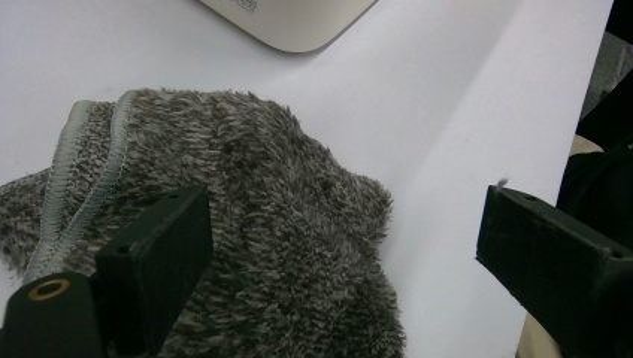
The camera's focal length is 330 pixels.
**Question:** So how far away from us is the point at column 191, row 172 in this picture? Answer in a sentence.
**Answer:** In camera coordinates, the point at column 191, row 172 has a depth of 4.6 inches.

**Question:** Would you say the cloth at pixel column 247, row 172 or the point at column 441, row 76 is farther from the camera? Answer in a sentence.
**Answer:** In this photo, of the cloth at pixel column 247, row 172 and the point at column 441, row 76, the more distant one is the point at column 441, row 76.

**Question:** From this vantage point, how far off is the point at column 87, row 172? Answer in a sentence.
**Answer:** The point at column 87, row 172 sits 4.0 inches from the camera.

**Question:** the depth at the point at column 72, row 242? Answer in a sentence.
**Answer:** Looking through the camera, the point at column 72, row 242 is about 4.2 inches away.

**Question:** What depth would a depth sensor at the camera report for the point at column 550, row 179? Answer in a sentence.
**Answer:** The camera is separated from the point at column 550, row 179 by 8.2 inches.

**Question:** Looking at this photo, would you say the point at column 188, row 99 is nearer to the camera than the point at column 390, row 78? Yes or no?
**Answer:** yes

